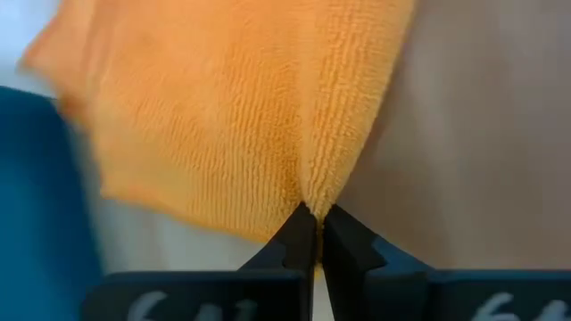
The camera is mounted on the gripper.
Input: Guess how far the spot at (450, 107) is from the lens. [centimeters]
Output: Approximately 9.1 centimeters.
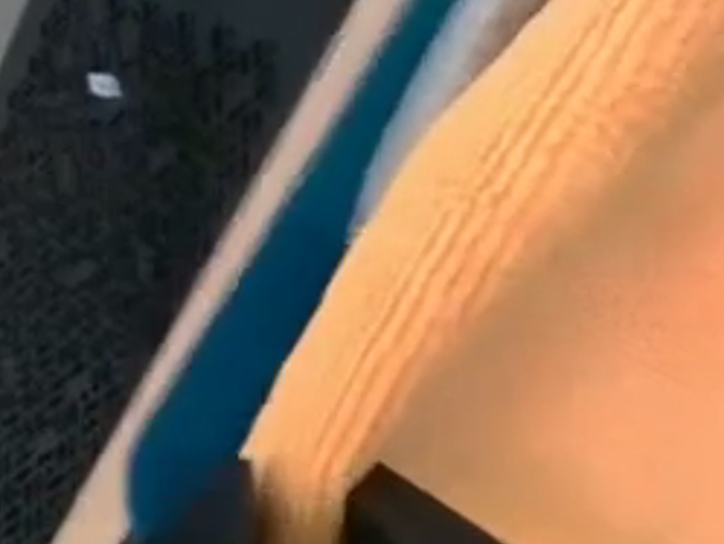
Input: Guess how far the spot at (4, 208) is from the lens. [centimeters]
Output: Approximately 60.8 centimeters.
